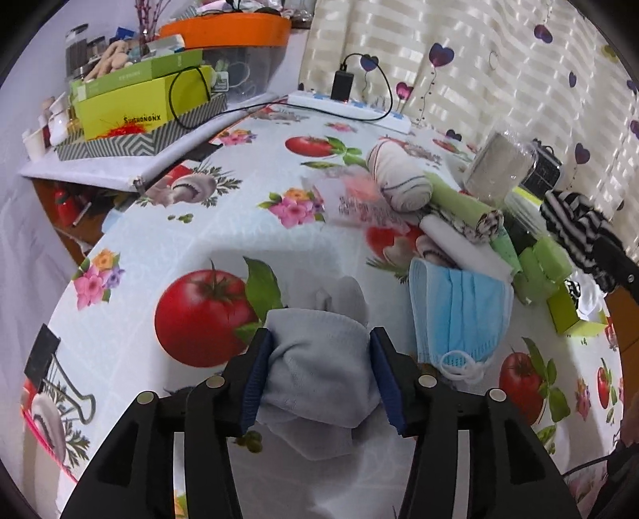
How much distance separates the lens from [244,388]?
0.074 m

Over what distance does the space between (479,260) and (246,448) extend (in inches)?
8.72

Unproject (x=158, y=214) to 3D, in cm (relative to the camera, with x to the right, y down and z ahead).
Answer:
(-14.3, -5.1, 18.1)

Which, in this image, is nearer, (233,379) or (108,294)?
(233,379)

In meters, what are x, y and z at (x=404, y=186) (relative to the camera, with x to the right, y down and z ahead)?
(0.075, -0.075, 0.198)

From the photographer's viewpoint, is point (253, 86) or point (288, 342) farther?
point (253, 86)

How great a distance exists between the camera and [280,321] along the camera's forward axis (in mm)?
113

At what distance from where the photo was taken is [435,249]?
20.7cm

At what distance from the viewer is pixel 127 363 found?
0.349ft

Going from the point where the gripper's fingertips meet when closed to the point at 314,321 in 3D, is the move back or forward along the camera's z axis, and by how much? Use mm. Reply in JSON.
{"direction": "back", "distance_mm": 25}

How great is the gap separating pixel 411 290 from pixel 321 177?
0.397 ft

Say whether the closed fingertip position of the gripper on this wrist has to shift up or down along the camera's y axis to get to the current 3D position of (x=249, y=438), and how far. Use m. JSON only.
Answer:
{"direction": "down", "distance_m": 0.049}

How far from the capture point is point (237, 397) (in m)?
0.069

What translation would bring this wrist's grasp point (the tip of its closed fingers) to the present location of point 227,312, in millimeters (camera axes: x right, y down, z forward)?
(-56, -10, 11)

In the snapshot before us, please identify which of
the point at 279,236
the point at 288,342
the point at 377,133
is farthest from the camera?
the point at 377,133

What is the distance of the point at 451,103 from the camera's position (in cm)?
43.3

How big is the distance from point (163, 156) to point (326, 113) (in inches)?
12.54

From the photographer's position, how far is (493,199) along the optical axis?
265 millimetres

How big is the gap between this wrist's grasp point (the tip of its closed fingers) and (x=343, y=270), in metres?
0.059

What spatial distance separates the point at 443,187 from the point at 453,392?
211mm

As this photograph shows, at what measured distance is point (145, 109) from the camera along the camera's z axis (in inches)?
10.05

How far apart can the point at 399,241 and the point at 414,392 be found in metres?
0.154

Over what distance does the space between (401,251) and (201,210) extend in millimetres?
176

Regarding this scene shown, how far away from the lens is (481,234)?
18.7 cm

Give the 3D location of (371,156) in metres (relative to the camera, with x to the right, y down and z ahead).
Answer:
(0.053, -0.116, 0.227)

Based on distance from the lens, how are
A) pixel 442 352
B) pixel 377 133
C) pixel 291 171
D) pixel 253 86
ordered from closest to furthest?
pixel 442 352 → pixel 291 171 → pixel 377 133 → pixel 253 86

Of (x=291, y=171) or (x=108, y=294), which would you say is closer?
(x=108, y=294)
